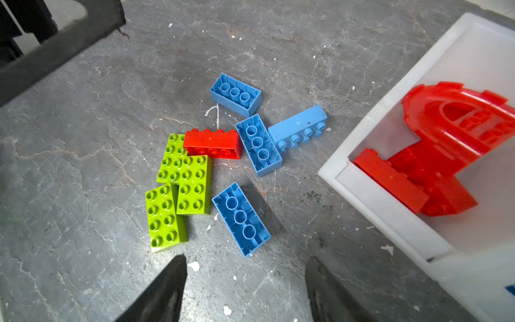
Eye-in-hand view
<question>Using camera axes x forward, y left, z up, what displacement in m would take the gripper's fingertips to the red arch?</question>
<answer>(0.064, -0.185, 0.082)</answer>
